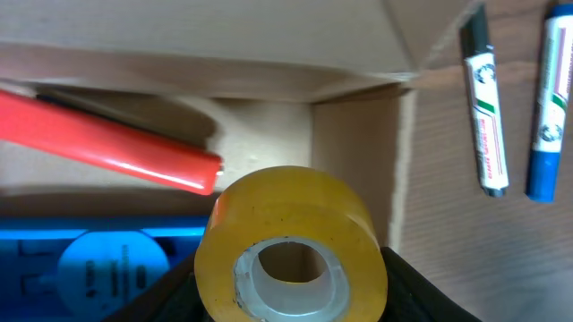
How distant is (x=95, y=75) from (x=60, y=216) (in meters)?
0.10

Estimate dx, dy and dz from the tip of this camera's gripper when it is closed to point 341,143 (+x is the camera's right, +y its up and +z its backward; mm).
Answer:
(25, 42, -40)

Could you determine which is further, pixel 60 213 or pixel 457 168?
pixel 457 168

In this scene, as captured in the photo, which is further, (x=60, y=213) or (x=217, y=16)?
(x=60, y=213)

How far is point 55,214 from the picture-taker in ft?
0.54

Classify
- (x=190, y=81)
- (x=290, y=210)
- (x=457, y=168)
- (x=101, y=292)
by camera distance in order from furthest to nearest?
(x=457, y=168)
(x=101, y=292)
(x=190, y=81)
(x=290, y=210)

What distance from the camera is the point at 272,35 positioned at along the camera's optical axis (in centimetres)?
8.3

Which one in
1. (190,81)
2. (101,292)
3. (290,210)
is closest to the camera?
(290,210)

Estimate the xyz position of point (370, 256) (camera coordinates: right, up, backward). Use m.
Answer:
(0.019, -0.022, -0.069)

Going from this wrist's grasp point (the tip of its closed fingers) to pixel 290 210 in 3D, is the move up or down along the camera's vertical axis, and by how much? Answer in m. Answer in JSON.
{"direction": "up", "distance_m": 0.023}

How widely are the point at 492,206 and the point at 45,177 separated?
0.982 feet

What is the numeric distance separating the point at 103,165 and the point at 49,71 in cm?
4.6

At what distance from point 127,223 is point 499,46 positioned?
266mm

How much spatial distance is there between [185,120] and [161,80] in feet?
0.18

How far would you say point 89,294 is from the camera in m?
0.14

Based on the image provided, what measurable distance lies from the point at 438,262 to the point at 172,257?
18.9 centimetres

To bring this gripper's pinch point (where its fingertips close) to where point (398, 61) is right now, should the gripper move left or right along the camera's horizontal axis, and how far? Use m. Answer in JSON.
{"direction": "right", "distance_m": 0.034}

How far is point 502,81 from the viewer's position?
0.680ft

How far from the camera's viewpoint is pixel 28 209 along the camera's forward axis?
0.16 m

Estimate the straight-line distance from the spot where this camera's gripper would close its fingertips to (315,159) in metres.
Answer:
0.09

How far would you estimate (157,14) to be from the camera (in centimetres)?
7.8

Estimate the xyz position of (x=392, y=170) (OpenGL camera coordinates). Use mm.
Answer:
(33, -3, -91)

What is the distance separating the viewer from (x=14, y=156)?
0.509 feet

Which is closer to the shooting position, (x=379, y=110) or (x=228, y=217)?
(x=228, y=217)

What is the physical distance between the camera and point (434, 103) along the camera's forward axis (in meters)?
0.20

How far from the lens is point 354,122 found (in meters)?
0.12

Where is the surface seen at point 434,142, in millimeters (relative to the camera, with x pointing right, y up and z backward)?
(103, 13, -204)
